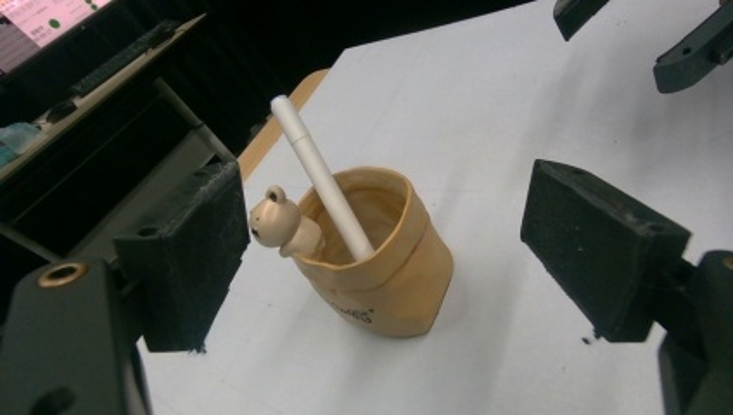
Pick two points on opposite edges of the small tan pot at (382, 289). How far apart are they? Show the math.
True span: about 7.0 cm
Edge pixels: (316, 291), (431, 223)
Apparent span = sqrt((431 - 316)^2 + (291 - 223)^2) = 134 px
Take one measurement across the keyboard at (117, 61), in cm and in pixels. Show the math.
True span: about 41.2 cm
Edge pixels: (73, 92), (177, 21)
Apparent span = sqrt((177 - 73)^2 + (92 - 21)^2) = 126 px
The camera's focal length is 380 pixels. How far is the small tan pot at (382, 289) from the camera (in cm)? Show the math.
Distance = focal length * true span / apparent span = 380 * 7.0 / 134 = 19.9 cm
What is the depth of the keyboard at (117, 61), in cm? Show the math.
Distance = focal length * true span / apparent span = 380 * 41.2 / 126 = 124.3 cm
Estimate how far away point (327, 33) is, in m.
1.26
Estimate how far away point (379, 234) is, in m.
0.26
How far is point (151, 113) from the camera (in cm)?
154.8
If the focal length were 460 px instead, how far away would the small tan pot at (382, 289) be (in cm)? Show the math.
Distance = focal length * true span / apparent span = 460 * 7.0 / 134 = 24.0 cm
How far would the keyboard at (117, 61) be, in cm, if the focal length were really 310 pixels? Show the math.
Distance = focal length * true span / apparent span = 310 * 41.2 / 126 = 101.4 cm
